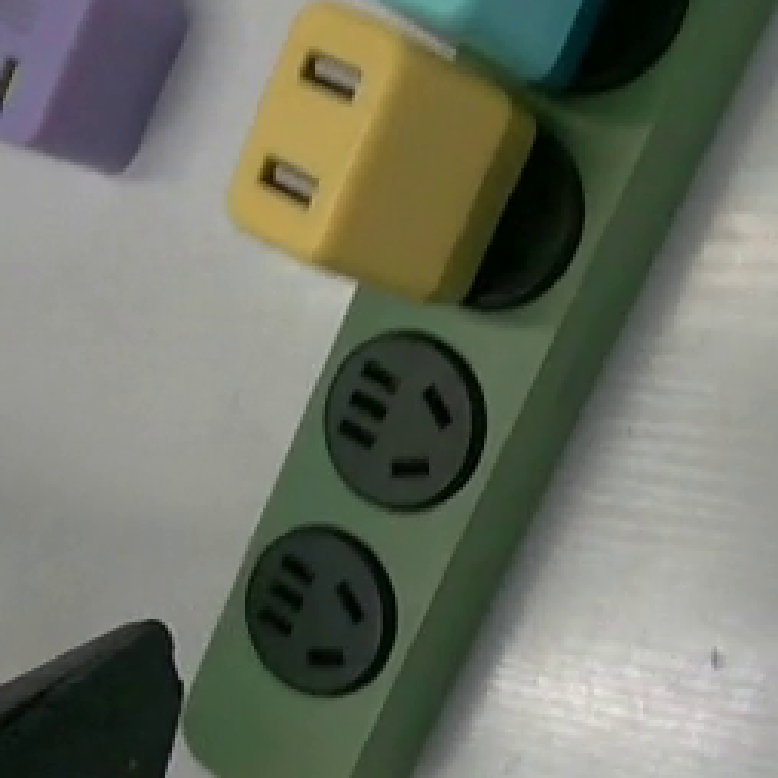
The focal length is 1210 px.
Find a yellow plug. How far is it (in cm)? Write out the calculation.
Position in the image: (381, 166)
Endpoints: (262, 105), (501, 207)
Size in the image = sqrt((501 - 262)^2 + (207 - 105)^2) = 260 px
Physical size ≈ 4.5 cm
Distance = focal length * physical size / size in the image = 1210 * 4.5 / 260 = 20.9 cm
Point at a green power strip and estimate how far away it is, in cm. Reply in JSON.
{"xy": [310, 758], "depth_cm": 25.6}
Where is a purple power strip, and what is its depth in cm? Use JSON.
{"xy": [4, 19], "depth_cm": 27.6}
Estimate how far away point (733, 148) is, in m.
0.244
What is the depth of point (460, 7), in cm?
18.3
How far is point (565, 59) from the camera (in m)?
0.212
